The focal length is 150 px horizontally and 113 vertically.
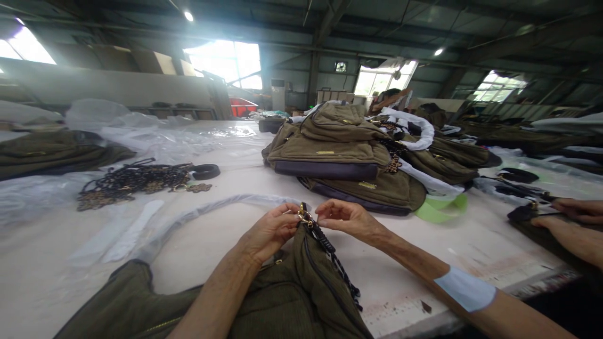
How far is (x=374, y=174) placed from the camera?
34.8 cm

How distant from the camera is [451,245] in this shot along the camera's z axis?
31.4 centimetres

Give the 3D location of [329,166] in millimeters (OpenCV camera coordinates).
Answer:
(67, -7, 370)

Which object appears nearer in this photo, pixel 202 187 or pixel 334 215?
pixel 334 215

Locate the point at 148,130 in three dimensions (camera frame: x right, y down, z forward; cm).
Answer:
(-80.0, -25.9, 76.1)

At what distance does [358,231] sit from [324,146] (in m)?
0.280

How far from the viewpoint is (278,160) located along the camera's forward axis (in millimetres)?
396

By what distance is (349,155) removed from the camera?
1.205 feet

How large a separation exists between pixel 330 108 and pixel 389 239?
18.42 inches

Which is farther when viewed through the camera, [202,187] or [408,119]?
[408,119]

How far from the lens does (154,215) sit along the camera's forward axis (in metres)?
0.344

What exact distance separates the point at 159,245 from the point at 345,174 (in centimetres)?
41.2

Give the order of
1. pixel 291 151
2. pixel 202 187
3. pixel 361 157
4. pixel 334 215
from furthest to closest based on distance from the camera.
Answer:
pixel 202 187 > pixel 291 151 > pixel 361 157 > pixel 334 215

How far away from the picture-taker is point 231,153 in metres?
0.710

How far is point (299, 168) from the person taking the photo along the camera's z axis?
1.261 feet

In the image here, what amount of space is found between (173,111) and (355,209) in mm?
2726

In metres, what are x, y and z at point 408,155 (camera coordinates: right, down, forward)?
(0.314, -0.048, 0.433)

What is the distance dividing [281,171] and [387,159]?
270 mm

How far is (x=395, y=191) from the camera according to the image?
0.375 meters

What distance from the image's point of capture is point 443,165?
0.391 metres

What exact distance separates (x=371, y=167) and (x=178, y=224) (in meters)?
0.456

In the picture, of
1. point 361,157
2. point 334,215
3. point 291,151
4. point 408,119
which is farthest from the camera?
point 408,119

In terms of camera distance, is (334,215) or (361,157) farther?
(361,157)
